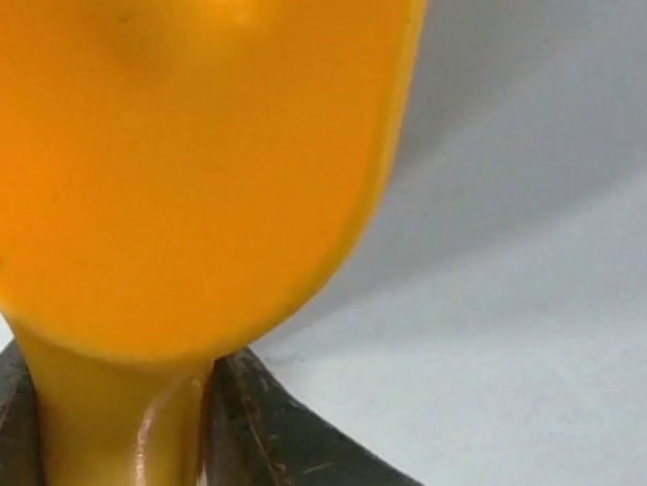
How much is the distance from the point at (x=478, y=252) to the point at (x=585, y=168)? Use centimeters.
2 centimeters.
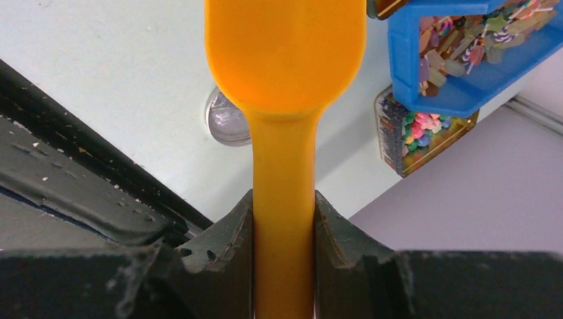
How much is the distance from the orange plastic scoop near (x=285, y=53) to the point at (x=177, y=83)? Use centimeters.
21 centimeters.
